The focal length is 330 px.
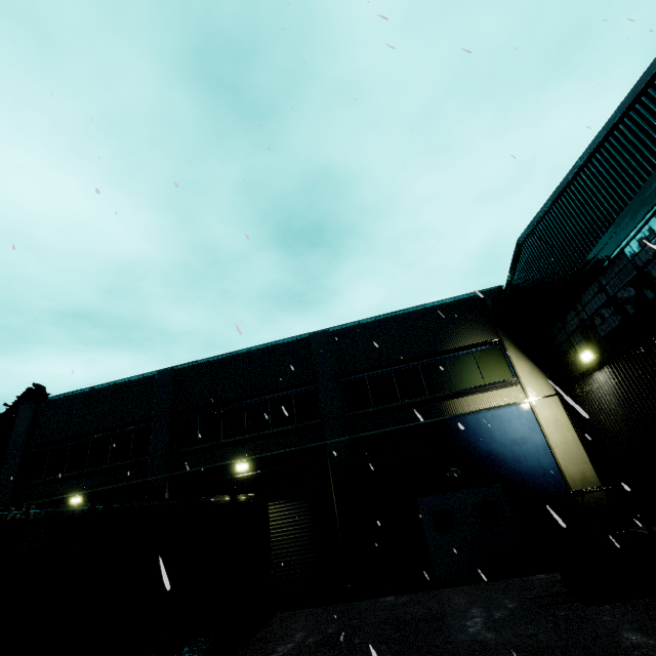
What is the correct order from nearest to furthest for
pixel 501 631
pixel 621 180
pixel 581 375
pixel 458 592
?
1. pixel 501 631
2. pixel 621 180
3. pixel 458 592
4. pixel 581 375

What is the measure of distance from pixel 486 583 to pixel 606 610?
3787 mm

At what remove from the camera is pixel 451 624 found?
780 centimetres

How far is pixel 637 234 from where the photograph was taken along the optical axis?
7.71 metres

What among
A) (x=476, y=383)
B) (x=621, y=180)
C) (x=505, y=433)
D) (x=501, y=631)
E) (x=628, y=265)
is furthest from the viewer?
(x=476, y=383)

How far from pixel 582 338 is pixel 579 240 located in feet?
10.7

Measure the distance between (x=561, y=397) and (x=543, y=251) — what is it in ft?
18.3

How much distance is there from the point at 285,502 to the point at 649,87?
15.7 metres

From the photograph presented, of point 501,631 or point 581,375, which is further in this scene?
point 581,375

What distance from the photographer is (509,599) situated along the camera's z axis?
8.68 meters

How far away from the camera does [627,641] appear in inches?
230

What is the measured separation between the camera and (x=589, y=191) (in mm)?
8609

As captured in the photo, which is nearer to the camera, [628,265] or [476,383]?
[628,265]

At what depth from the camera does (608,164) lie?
25.7ft

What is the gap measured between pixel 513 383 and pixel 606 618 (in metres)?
7.42

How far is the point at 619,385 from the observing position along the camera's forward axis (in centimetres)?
927

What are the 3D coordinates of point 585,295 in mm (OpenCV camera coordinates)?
(7835, -981, 9969)

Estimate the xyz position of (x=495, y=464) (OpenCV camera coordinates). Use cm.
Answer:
(608, 496, 1189)

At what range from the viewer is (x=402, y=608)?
9.45 metres

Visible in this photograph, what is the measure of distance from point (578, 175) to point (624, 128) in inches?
67.3

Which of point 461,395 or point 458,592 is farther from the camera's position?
point 461,395

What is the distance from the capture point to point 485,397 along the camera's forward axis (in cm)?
1294

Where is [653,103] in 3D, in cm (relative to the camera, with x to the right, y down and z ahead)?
(641, -443, 646)
